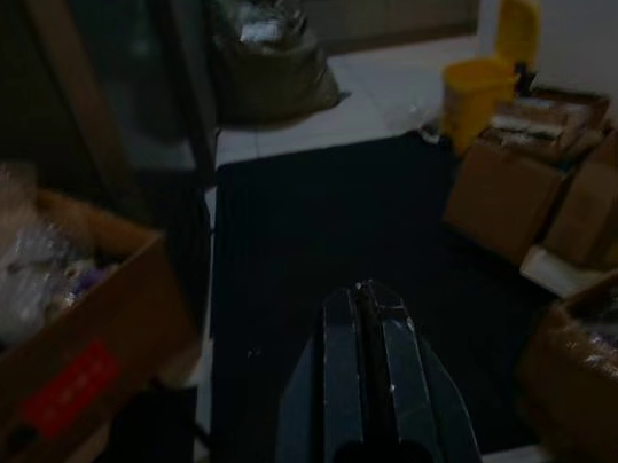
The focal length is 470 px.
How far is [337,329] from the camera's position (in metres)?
0.086

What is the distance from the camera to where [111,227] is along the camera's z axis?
607 mm

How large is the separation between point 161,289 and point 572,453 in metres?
0.695

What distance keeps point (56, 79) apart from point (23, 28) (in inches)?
3.04

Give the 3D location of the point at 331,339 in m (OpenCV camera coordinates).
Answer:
(0.004, 0.019, 0.083)

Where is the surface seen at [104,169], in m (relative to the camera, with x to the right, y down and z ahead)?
(-0.354, -0.108, 0.829)

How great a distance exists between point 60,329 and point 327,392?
47.7cm

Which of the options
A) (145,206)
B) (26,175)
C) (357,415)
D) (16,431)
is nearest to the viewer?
(357,415)

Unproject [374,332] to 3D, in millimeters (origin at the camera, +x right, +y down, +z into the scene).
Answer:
(12, 18, 83)

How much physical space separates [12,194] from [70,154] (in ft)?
0.573

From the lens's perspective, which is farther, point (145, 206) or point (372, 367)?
point (145, 206)

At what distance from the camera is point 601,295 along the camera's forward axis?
0.683 meters

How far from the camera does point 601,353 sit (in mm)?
581

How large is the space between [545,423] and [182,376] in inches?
28.93

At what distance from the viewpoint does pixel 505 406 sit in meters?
0.882

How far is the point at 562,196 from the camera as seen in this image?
0.980 metres

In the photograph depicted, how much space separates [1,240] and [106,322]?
0.709 ft

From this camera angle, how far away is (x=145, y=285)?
1.813 feet

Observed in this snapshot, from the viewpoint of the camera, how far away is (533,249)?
1.029 m

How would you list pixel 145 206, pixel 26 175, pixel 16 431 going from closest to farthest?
pixel 16 431
pixel 26 175
pixel 145 206

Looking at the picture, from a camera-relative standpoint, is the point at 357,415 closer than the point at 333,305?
Yes

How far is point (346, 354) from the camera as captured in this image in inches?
3.15
